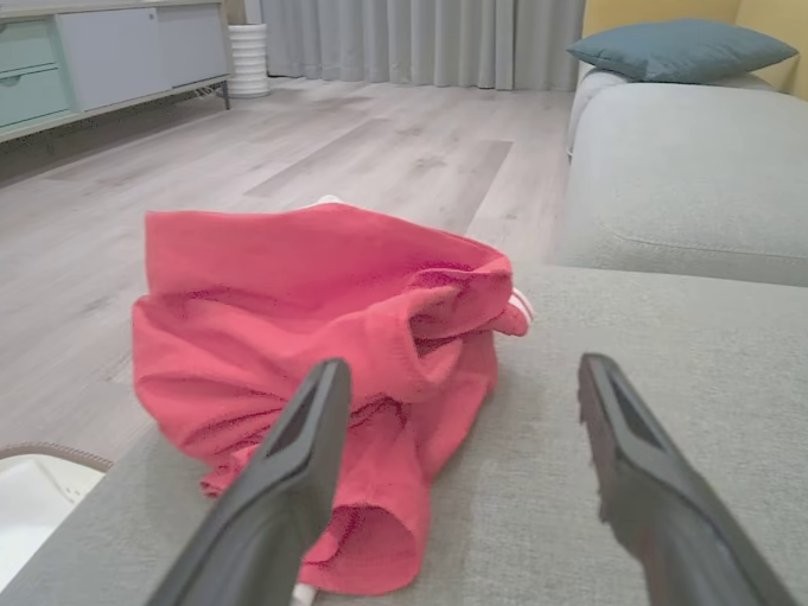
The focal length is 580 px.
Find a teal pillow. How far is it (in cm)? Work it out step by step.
Position in the image: (679, 51)
Endpoints: (570, 51), (796, 51)
Size in pixels = 796 - 570 = 226 px
Real size ≈ 65.0 cm
Distance from the camera = focal length × real size / size in pixels = 580 × 65.0 / 226 = 166.8 cm
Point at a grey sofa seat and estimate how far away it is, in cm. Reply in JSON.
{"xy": [731, 184], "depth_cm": 72.2}
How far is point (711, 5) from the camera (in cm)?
246.5
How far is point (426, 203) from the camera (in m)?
1.754
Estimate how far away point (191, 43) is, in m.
2.564
